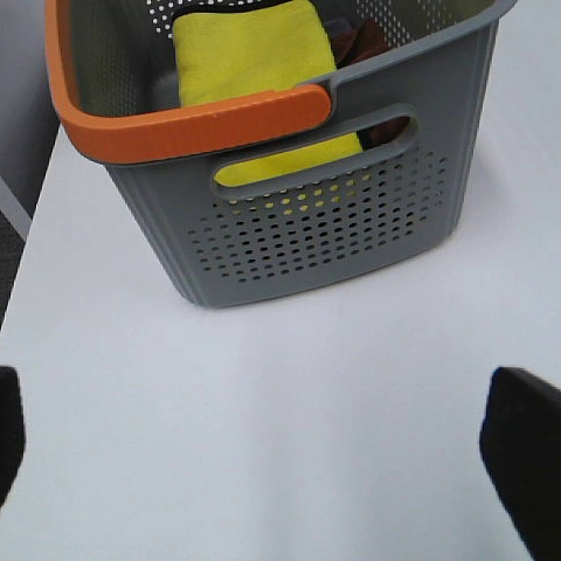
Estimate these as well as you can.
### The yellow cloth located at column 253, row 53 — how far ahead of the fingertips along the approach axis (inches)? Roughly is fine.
17 inches

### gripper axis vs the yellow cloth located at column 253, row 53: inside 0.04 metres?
no

